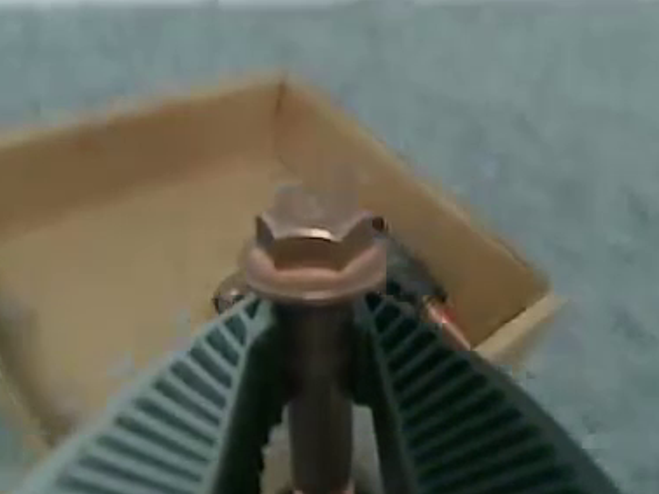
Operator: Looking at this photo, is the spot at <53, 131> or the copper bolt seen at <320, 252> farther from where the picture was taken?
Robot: The spot at <53, 131> is the more distant one.
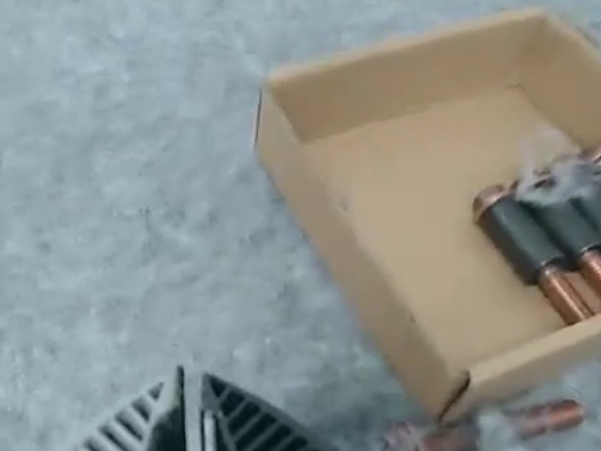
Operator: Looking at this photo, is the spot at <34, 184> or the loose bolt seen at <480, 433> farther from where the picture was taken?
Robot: The spot at <34, 184> is the more distant one.
